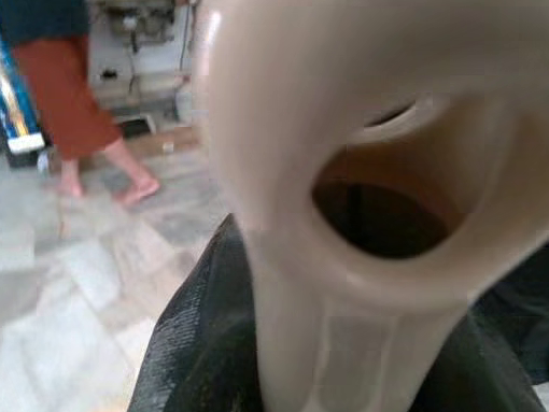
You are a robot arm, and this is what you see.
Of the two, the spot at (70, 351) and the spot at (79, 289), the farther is the spot at (79, 289).
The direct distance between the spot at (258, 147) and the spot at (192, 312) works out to 2.8 centimetres.
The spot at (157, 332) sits 8.1 centimetres from the camera.
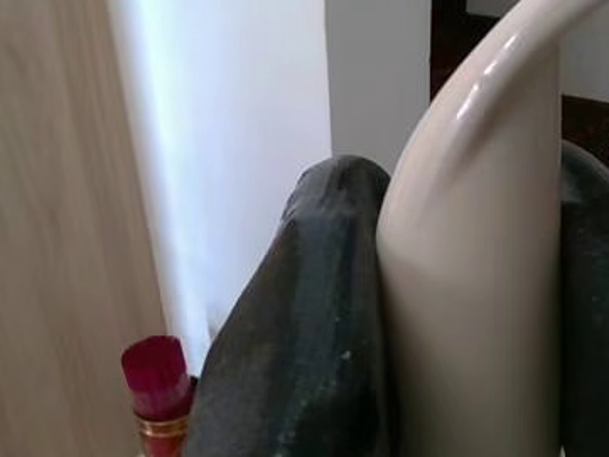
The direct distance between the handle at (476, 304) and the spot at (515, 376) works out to 0.9 centimetres.
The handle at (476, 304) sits 6.5 centimetres from the camera.
